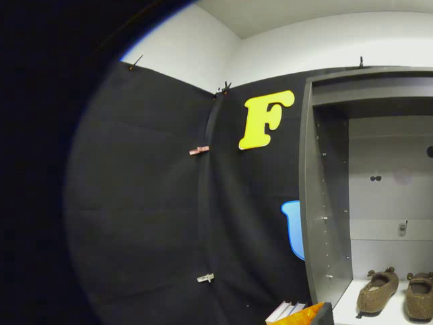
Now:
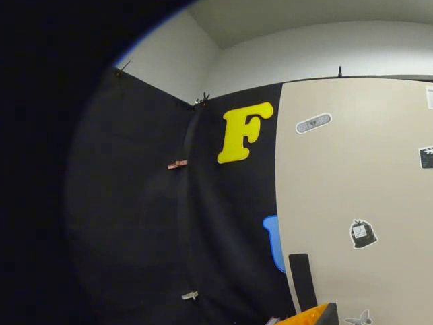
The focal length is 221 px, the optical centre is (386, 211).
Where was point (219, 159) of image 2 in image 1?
[241, 145]
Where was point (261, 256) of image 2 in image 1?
[279, 240]
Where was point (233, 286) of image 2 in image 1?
[249, 269]
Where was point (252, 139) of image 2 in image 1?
[273, 126]
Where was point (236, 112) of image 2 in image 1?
[258, 100]
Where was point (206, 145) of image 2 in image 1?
[228, 132]
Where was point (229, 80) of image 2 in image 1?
[249, 68]
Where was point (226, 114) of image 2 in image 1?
[248, 102]
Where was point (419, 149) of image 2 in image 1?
moved
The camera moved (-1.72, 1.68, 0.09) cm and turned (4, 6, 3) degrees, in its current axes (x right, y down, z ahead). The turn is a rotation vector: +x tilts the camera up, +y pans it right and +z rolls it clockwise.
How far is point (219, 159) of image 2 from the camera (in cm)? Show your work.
In image 1: (241, 145)
Lens distortion: too large to triangulate
Depth: about 74.8 cm
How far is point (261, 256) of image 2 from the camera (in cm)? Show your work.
In image 1: (279, 240)
Lens distortion: too large to triangulate
Depth: about 79.2 cm
